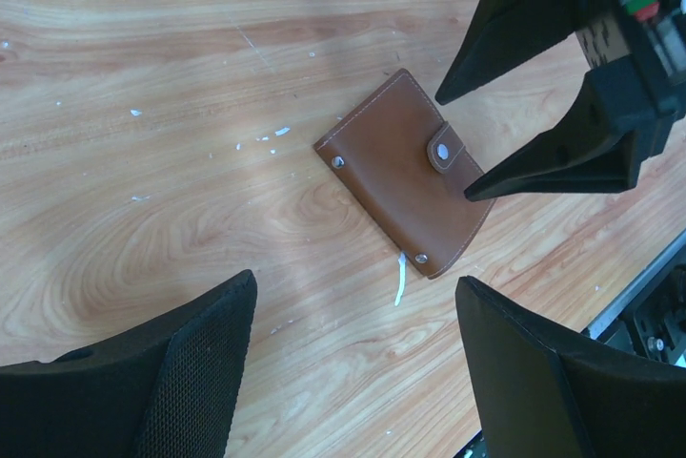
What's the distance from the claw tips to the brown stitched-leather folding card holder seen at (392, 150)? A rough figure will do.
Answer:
About 4 inches.
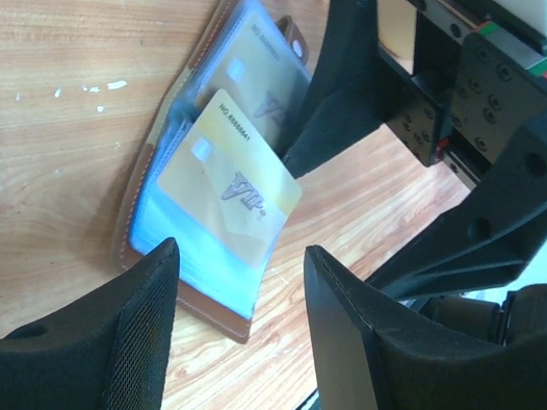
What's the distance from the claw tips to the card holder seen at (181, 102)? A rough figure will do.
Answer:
About 3 inches.
